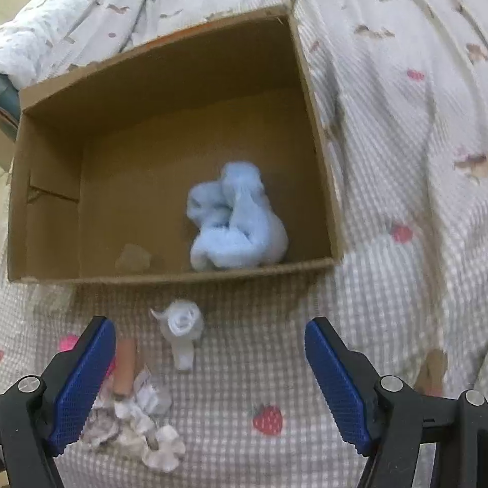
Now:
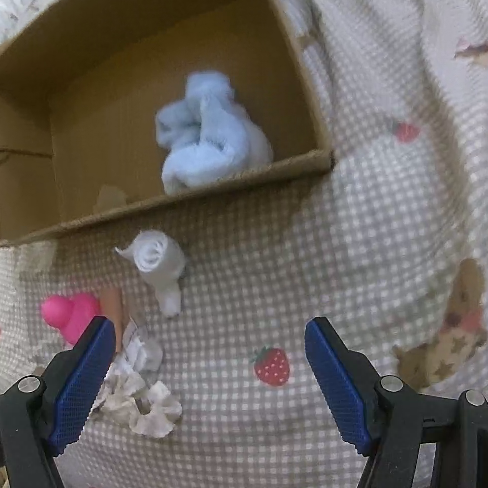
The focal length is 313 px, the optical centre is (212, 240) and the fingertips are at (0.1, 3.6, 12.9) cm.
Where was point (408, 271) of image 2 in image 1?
[388, 353]
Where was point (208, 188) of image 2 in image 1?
[234, 271]
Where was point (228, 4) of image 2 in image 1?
[266, 94]
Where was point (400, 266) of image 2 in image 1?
[382, 348]
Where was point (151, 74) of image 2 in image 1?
[186, 146]
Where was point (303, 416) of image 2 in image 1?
[291, 461]
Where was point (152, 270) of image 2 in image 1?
[181, 334]
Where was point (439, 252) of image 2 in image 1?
[414, 340]
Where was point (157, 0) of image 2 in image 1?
[205, 80]
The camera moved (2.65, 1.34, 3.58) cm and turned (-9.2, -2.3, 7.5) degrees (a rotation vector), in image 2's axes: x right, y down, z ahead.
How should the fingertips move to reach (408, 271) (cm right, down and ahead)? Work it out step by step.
Same point in image 1: (388, 353)
Lens distortion: too large to triangulate
Depth ≈ 13.8 cm
Right of the camera ≈ 10.1 cm
Down from the camera ≈ 1.6 cm
From the fingertips = (right, down, depth) − fingertips = (10.1, 1.6, 13.8) − (0.1, 3.6, 12.9) = (10.0, -2.0, 0.9) cm
Would closing now pinch that exact spot? no
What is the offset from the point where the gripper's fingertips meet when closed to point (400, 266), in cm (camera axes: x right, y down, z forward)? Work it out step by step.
Same point in image 1: (382, 348)
Lens distortion: too large to triangulate
Depth ≈ 14.5 cm
Right of the camera ≈ 10.0 cm
Down from the camera ≈ 1.4 cm
From the fingertips = (right, down, depth) − fingertips = (10.0, 1.4, 14.5) − (0.1, 3.6, 12.9) = (9.9, -2.2, 1.6) cm
Would closing now pinch that exact spot? no
